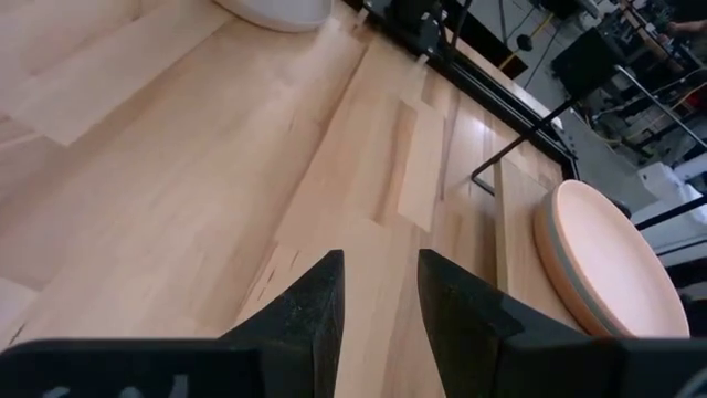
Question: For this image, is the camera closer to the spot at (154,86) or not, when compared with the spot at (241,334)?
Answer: No

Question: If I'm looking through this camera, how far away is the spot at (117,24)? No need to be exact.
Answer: About 28 cm

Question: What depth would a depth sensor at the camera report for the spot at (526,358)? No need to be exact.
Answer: About 5 cm

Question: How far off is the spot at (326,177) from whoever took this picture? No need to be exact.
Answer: About 32 cm

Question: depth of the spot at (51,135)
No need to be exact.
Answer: About 21 cm

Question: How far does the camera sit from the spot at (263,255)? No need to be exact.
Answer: About 25 cm

